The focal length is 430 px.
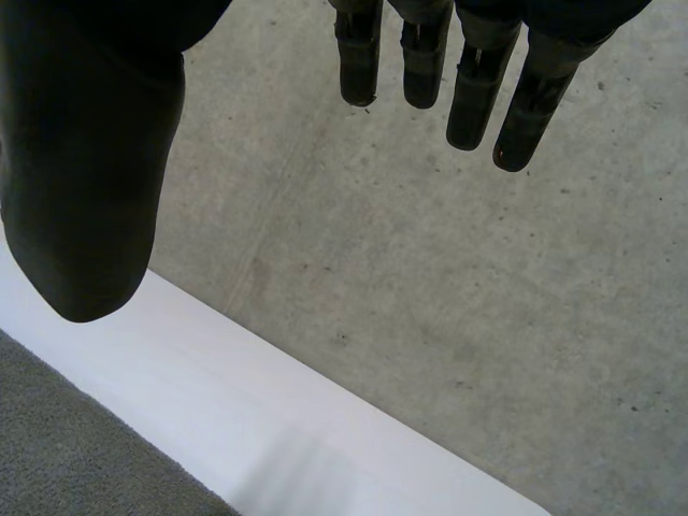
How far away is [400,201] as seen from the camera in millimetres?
677

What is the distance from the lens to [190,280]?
77.8 cm

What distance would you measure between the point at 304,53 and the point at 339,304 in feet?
1.373

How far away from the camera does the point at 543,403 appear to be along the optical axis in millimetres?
654

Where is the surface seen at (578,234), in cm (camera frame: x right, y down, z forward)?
(35.2, -2.9, 62.1)

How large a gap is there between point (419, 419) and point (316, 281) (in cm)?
28.8

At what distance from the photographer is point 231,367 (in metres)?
0.613

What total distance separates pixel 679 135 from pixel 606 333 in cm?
29.4

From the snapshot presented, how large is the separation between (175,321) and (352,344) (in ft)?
0.939

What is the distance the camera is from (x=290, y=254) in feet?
2.391

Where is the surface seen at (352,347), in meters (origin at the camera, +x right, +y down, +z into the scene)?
(0.020, 0.158, 0.718)

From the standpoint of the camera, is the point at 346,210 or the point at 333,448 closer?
the point at 333,448

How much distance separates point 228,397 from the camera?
0.550 m

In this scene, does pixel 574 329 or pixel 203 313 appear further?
pixel 203 313

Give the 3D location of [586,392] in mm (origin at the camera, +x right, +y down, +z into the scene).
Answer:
(374, 211, 639)

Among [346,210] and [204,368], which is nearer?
[204,368]

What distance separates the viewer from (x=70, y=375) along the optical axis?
45.1 cm

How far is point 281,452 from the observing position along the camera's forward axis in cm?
50.6

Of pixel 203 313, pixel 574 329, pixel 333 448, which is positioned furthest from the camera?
pixel 203 313

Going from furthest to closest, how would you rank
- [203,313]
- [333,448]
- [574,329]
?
[203,313], [574,329], [333,448]

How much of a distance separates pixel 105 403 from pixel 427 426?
19.09 inches

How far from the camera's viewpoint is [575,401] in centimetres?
64.3

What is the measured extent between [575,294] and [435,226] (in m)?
0.230
